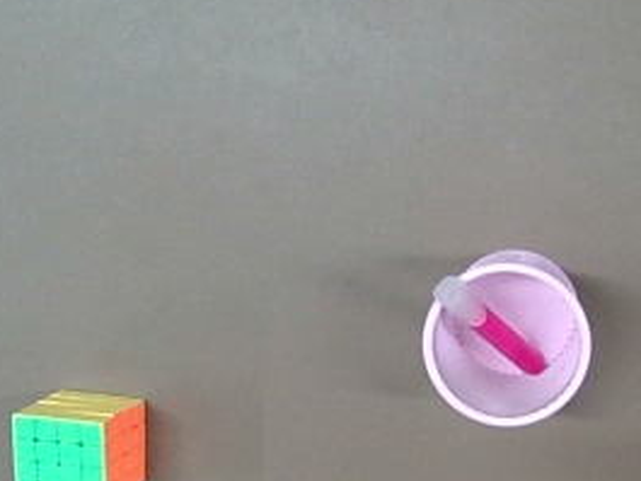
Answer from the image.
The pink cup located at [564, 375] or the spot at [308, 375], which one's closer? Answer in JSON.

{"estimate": "pink cup located at [564, 375]"}

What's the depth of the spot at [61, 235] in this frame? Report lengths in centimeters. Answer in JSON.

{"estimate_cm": 65.1}

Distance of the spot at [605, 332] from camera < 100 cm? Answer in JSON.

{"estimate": true}

